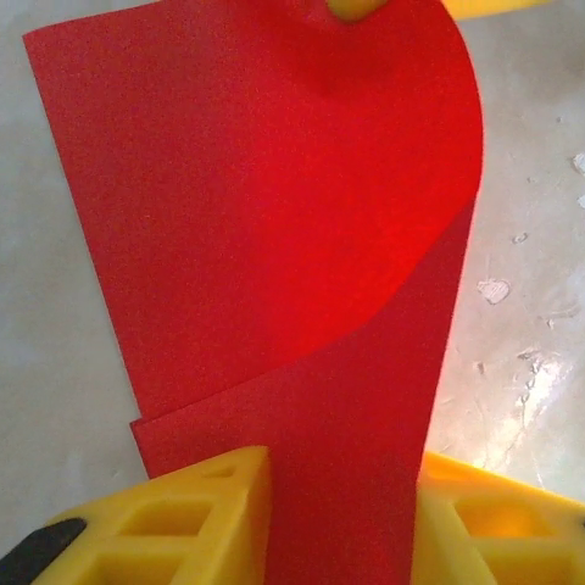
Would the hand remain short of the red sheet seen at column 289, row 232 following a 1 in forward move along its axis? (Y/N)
Y.
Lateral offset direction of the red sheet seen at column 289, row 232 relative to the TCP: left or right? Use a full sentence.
To grasp the red sheet seen at column 289, row 232, the jaws have to slide left.
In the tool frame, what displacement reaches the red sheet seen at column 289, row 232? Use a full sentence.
In the end effector's frame, the offset from the fingertips to the red sheet seen at column 289, row 232 is 0.4 in left, 1.4 in up and 1.6 in forward.
